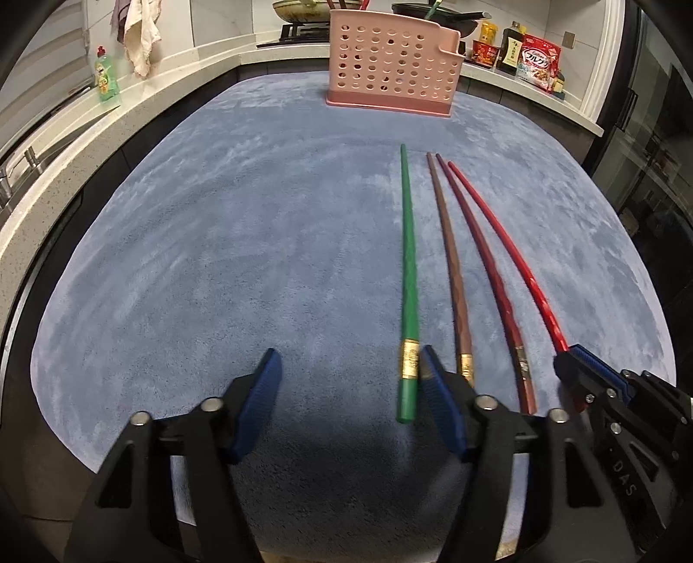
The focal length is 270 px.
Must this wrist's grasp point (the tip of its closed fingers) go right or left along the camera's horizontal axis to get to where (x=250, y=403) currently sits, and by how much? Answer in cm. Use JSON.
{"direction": "left", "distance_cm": 3.2}

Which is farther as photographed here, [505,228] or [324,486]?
[505,228]

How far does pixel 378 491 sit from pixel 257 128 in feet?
1.090

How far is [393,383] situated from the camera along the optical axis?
0.116 metres

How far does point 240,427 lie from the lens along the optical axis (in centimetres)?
6.6

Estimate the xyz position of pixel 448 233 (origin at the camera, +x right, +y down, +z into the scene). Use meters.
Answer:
(0.069, -0.032, 0.171)

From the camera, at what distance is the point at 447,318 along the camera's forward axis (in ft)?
0.448

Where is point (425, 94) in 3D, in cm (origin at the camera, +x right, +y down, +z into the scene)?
(10.9, -25.9, 29.3)

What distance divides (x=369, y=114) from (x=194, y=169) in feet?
0.723

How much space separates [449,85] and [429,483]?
1.398 feet

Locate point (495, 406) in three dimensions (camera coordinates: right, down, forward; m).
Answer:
(0.047, 0.040, 0.069)

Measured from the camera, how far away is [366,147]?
0.234 metres

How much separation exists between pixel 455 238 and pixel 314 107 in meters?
0.265

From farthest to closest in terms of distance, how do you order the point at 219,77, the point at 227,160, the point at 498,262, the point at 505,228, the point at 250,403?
the point at 219,77 > the point at 227,160 > the point at 505,228 > the point at 498,262 > the point at 250,403

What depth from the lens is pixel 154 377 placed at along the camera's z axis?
106mm

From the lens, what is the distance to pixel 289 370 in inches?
4.60

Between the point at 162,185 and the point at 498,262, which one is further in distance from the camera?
the point at 162,185

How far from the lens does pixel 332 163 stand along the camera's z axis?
0.212 m

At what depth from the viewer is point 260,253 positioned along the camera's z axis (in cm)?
15.3

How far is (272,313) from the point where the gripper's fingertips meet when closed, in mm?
42

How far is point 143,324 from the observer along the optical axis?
0.398 ft

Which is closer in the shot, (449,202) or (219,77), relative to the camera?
(449,202)

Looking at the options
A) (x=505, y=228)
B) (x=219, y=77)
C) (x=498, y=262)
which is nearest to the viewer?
(x=498, y=262)

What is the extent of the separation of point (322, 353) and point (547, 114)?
3.403ft

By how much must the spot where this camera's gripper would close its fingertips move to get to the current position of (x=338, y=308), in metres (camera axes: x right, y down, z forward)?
(-0.004, -0.021, 0.006)

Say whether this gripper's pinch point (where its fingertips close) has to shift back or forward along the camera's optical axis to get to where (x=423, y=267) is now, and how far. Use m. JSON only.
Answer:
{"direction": "forward", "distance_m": 0.025}

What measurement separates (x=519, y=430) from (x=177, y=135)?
418mm
